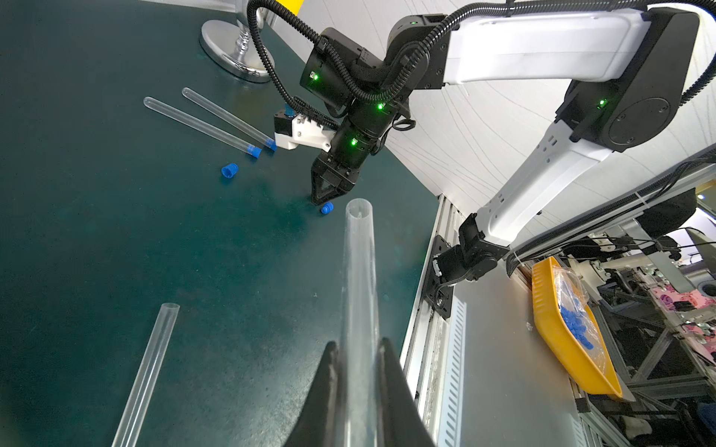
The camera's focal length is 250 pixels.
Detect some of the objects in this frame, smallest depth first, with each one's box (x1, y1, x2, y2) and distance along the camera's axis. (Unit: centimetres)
round chrome stand base: [200, 20, 270, 83]; 51.9 cm
yellow plastic bin: [532, 257, 623, 399]; 64.4 cm
clear plastic bag: [554, 269, 607, 373]; 74.9 cm

